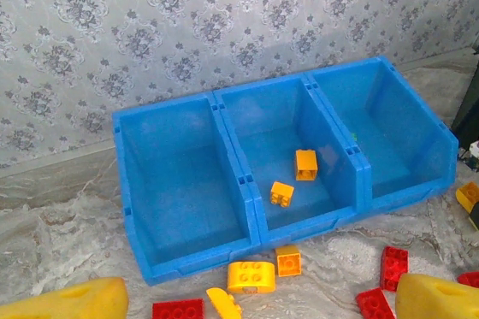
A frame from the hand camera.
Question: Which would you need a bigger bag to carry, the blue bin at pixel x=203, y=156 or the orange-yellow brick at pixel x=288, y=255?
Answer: The blue bin.

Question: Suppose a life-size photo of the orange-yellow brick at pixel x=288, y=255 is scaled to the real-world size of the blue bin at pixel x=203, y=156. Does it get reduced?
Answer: No.

